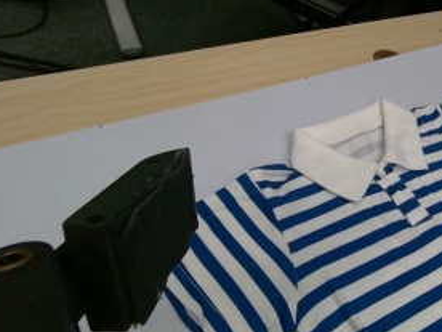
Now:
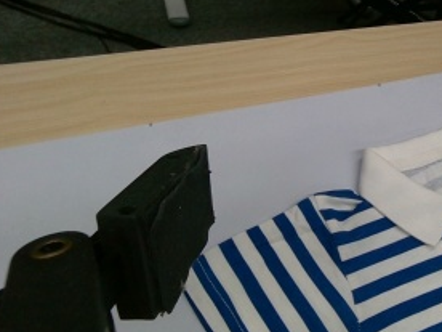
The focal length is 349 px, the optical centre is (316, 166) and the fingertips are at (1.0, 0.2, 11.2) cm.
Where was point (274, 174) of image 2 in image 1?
[214, 156]
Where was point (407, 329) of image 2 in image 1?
[338, 269]
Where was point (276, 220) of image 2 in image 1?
[218, 193]
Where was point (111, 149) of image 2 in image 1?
[63, 150]
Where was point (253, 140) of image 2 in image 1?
[195, 131]
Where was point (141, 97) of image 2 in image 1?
[91, 106]
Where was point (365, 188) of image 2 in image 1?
[296, 161]
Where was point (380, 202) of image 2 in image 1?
[309, 171]
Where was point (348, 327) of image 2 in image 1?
[285, 272]
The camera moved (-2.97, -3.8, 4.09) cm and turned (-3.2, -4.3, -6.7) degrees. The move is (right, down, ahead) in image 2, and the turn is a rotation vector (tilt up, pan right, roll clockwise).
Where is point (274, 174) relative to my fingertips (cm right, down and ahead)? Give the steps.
Same point in image 1: (214, 156)
Lens distortion: small
Without the rotation = (214, 156) rotated by (3.2, 4.3, 6.7) degrees = (244, 127)
Disparity in y = 127 - 174 = -47 px
Pixels from centre = 127 - 166 = -39 px
Depth = (focal length * move down - pixels from centre * move ahead) / disparity = (349 * (-3.8) - (-39) * 4.09) / (-47) = (-1326.2 - (-159.51)) / (-47) = -1166.69 / (-47) = 24.8 cm
Right of the camera = (x - centre x) * depth / focal length = (274 - 316) * 24.8 / 349 = -3.0 cm
Down from the camera = (y - centre y) * depth / focal length = (174 - 166) * 24.8 / 349 = 0.6 cm
Offset = (right, down, depth) - fingertips = (-3.0, 0.6, 24.8) - (1.0, 0.2, 11.2) = (-4.0, 0.4, 13.6) cm
Between the fingers? no
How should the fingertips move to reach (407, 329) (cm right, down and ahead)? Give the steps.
Same point in image 1: (338, 269)
Lens distortion: small
Without the rotation = (338, 269) rotated by (3.2, 4.3, 6.7) degrees = (353, 252)
Disparity in y = 252 - 329 = -77 px
Pixels from centre = 252 - 166 = 86 px
Depth = (focal length * move down - pixels from centre * move ahead) / disparity = (349 * (-3.8) - 86 * 4.09) / (-77) = (-1326.2 - 351.74) / (-77) = -1677.94 / (-77) = 21.8 cm
Right of the camera = (x - centre x) * depth / focal length = (407 - 316) * 21.8 / 349 = 5.7 cm
Down from the camera = (y - centre y) * depth / focal length = (329 - 166) * 21.8 / 349 = 10.2 cm
Offset = (right, down, depth) - fingertips = (5.7, 10.2, 21.8) - (1.0, 0.2, 11.2) = (4.7, 10.0, 10.6) cm
Between the fingers? no
